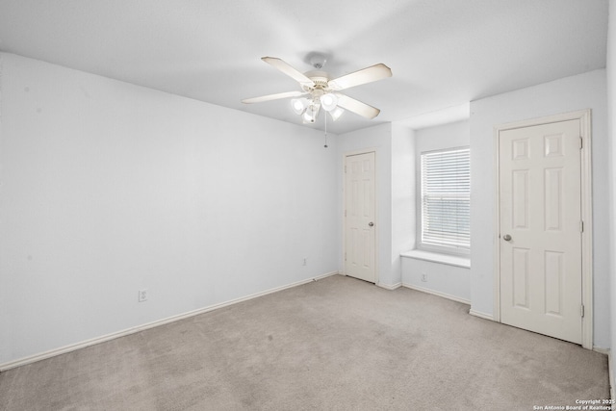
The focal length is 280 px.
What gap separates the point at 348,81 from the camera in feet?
6.46

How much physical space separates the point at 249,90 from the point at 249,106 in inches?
21.2

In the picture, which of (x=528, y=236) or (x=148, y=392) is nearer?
(x=148, y=392)

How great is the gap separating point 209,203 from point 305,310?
1.76m

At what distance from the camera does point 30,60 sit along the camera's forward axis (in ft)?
7.59

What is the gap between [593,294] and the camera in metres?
2.47

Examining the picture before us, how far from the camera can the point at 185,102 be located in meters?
3.18

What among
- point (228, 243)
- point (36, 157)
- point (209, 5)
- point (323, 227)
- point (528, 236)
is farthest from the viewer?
point (323, 227)

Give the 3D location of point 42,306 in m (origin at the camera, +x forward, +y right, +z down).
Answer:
(2.35, -2.25, 0.86)

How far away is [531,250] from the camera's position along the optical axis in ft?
9.29

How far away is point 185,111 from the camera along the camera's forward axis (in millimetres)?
3176

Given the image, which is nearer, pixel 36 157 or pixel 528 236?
pixel 36 157

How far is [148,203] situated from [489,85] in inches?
146

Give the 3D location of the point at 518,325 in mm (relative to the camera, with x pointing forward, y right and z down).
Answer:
(2902, 2208, 1263)

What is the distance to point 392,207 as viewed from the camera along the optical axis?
165 inches

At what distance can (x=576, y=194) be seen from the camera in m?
2.56

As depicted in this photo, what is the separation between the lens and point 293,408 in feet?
5.88

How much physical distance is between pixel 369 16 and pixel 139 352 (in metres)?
3.22

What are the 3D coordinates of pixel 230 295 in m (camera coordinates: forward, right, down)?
(3.55, -0.99, 1.16)

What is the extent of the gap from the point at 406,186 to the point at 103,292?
13.6ft

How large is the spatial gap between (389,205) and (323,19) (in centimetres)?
292

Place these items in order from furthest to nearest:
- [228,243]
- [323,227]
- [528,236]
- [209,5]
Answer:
[323,227] > [228,243] > [528,236] > [209,5]
